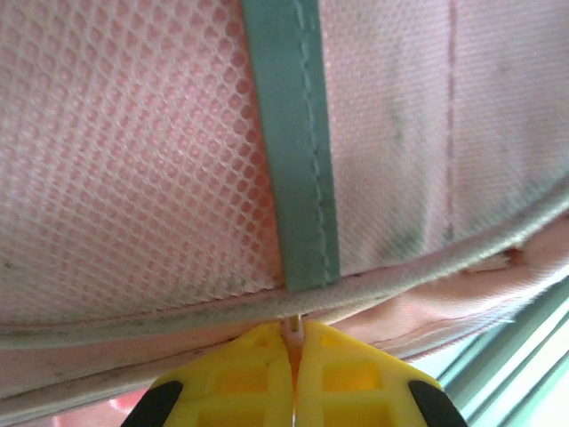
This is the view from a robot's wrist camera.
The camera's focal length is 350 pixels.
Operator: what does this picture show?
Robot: a close-up of a worn pink fabric item with mesh and a grey-green strip, with yellow gripper fingers right up against its edge.
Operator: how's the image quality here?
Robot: a bit soft, bright at lower right
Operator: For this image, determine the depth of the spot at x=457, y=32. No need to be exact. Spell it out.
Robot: eight centimetres
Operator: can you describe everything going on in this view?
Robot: a pink fabric item with a mesh section, stitched seams and piped edging fills most of the view, with a grey-green strip sewn down it. two yellow gripper fingers come in from the bottom and meet near the edge of the fabric. some pale green striped material shows in the lower right corner.
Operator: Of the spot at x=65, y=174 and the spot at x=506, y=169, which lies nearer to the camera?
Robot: the spot at x=65, y=174
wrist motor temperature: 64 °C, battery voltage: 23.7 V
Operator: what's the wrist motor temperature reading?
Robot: the wrist motor is at 64 °c.
